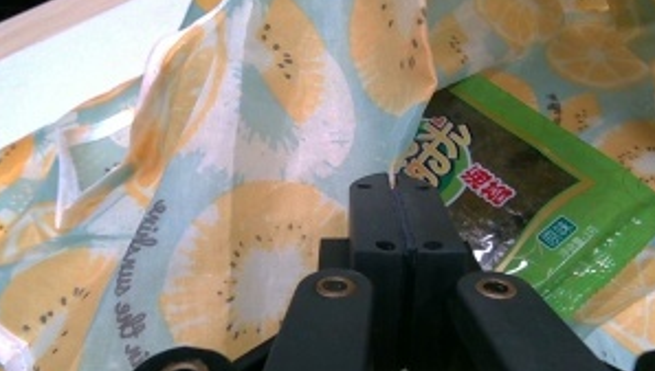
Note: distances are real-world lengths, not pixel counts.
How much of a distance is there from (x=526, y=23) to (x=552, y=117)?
1.62 inches

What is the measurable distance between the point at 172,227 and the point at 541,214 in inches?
4.82

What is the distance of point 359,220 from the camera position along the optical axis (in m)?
0.093

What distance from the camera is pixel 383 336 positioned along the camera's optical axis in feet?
0.273

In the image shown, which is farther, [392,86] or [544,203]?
[544,203]

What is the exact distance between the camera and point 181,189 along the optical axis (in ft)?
0.312

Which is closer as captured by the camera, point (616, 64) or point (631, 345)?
point (631, 345)

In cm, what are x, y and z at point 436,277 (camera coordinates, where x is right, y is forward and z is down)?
(1.9, 8.1, 1.6)

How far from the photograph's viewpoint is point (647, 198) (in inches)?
6.14

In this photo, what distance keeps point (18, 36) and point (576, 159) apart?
384 millimetres

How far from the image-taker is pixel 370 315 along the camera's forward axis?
0.067m

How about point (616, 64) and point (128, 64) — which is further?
point (128, 64)

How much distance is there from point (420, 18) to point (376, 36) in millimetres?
13

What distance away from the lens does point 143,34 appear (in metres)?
0.306

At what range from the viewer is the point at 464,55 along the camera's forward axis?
0.203 meters

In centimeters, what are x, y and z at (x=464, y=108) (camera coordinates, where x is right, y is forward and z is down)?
(5.7, 19.6, -3.2)

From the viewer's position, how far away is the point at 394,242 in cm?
8.5

